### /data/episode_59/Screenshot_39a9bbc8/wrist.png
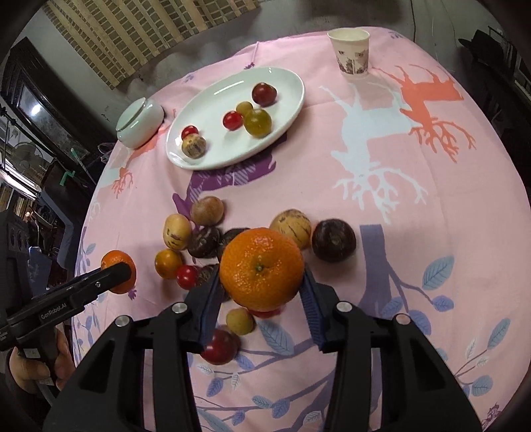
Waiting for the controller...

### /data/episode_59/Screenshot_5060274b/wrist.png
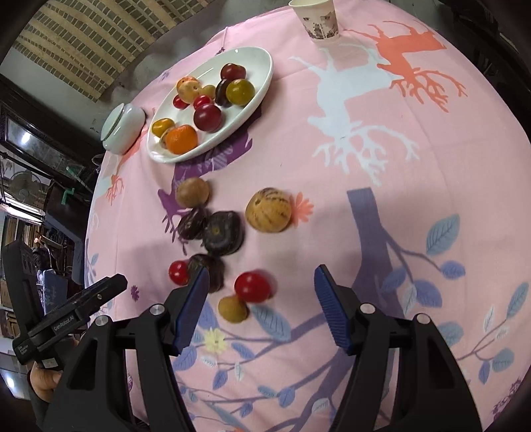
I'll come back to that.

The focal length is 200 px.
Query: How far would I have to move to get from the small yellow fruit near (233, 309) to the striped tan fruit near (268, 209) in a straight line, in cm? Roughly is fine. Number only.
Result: 10
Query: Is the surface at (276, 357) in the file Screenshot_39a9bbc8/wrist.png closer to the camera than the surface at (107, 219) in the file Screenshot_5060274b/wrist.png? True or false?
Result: true
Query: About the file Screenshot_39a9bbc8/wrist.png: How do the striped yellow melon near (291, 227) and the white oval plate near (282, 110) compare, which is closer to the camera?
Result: striped yellow melon
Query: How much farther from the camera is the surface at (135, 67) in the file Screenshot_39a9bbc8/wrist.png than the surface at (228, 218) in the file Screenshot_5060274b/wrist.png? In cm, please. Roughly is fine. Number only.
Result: 48
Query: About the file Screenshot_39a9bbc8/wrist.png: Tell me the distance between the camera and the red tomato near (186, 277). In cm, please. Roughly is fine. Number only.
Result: 22
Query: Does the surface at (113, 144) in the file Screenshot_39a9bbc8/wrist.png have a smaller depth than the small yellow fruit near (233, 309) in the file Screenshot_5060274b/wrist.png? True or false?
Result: false
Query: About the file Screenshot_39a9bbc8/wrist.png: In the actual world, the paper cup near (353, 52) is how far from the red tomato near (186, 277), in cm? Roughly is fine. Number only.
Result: 40
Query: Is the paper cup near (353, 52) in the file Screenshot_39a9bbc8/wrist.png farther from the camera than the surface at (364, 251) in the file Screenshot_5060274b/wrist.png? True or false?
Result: true
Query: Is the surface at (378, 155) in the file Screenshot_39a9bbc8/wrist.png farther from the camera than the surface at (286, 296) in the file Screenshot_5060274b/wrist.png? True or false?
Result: true
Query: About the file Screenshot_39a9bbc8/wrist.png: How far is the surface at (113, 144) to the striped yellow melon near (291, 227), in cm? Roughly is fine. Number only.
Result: 138
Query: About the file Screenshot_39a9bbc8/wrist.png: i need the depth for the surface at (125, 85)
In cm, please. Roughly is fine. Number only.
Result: 84
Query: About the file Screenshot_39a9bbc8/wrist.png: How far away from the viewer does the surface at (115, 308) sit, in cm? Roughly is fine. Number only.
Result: 27
